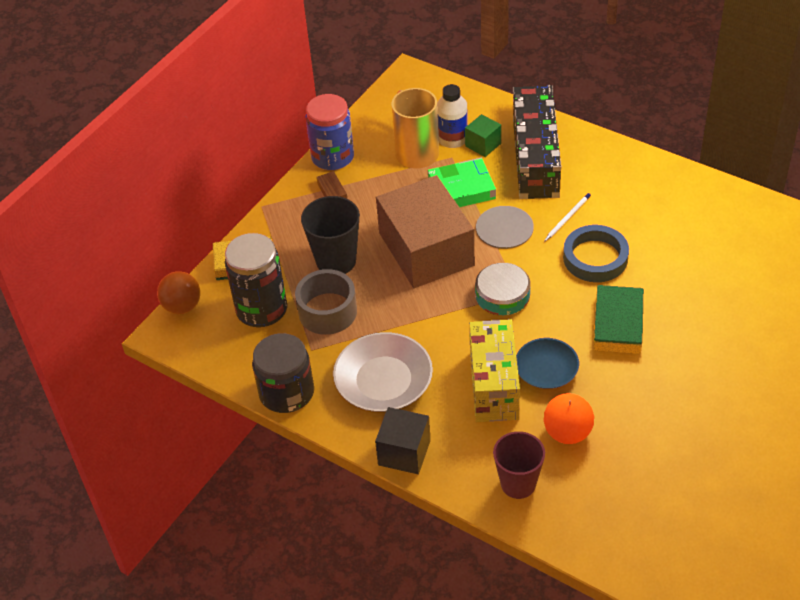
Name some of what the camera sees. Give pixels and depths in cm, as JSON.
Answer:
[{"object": "cup", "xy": [330, 224], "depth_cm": 214.5}, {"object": "jar", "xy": [283, 373], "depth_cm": 189.9}]

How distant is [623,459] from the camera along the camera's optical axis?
6.186 ft

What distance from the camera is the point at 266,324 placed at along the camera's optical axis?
6.786ft

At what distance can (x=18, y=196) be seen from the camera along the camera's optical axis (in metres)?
2.096

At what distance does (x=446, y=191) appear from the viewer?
2.129 metres

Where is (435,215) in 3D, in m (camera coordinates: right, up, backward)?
(0.055, 0.132, -2.096)

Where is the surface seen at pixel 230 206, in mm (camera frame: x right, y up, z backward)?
(-331, 183, -2631)

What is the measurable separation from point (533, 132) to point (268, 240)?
0.506m

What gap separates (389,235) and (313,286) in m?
0.149

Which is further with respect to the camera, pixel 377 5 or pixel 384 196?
pixel 377 5

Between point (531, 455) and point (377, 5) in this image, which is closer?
point (531, 455)

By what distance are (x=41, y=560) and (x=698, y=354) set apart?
1579 mm

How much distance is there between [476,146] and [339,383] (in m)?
0.547

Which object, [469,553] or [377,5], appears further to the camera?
[377,5]

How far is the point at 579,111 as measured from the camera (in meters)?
3.730

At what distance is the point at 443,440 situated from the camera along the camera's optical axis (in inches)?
75.71

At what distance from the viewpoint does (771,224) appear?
7.093 feet

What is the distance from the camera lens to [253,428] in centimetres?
308.7
